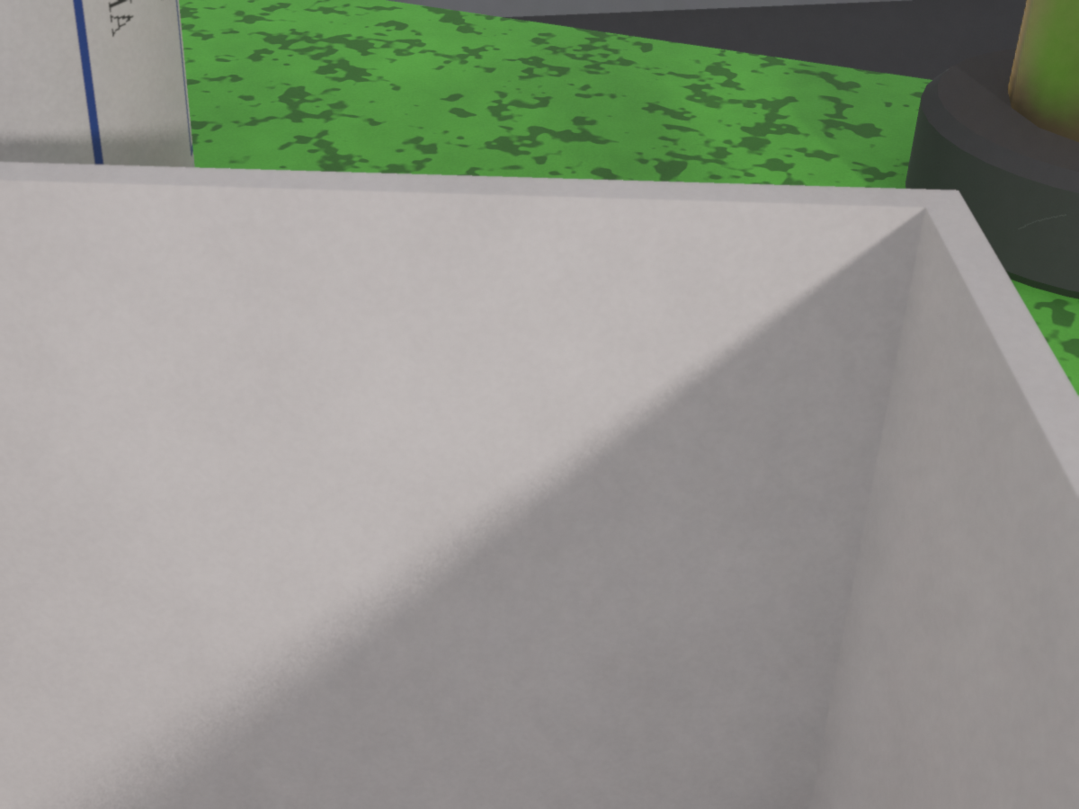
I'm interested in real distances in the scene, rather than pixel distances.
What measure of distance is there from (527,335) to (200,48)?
0.406 m

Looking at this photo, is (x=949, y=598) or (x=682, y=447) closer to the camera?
(x=949, y=598)

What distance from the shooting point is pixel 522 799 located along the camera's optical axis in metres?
0.208

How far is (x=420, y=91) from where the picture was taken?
510mm

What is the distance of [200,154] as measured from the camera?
0.459 meters

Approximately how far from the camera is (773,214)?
0.160m

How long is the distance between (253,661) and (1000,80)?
1.069 feet

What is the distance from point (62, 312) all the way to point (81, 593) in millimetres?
41

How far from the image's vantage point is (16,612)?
18.9cm

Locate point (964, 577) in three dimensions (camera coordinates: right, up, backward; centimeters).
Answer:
(4.1, -1.7, -14.3)

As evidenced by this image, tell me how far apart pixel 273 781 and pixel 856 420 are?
0.095m

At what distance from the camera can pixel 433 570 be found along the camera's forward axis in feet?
0.610

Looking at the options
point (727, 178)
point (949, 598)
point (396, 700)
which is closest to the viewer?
point (949, 598)

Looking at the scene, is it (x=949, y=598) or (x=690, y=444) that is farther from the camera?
(x=690, y=444)

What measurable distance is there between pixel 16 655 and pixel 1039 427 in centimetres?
13.3

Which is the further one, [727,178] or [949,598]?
[727,178]

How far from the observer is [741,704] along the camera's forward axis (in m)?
0.199

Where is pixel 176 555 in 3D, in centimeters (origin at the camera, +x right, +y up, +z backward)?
(-4.5, -1.9, -18.4)

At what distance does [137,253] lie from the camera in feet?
0.531

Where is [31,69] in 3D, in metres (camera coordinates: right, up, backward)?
(-0.067, 0.044, -0.198)

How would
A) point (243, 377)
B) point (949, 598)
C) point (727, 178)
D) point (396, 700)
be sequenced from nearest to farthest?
1. point (949, 598)
2. point (243, 377)
3. point (396, 700)
4. point (727, 178)

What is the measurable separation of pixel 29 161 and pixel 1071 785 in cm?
15.5

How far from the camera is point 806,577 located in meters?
0.187
